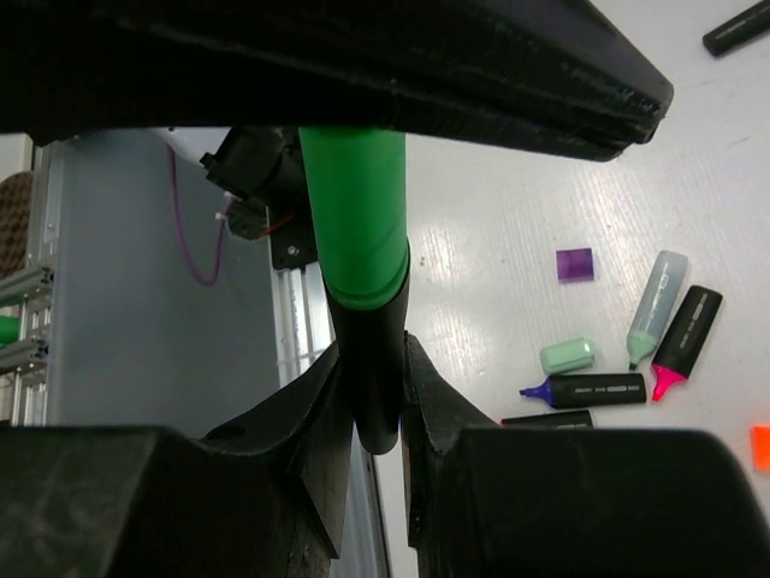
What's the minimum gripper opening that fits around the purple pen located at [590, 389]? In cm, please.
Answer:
2.7
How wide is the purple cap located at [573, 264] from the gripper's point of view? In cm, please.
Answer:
3.0
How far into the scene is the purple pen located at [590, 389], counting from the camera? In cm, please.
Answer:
38.8
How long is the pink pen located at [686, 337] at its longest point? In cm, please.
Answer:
9.7
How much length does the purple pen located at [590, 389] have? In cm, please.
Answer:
9.8
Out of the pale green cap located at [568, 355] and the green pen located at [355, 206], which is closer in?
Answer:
green pen
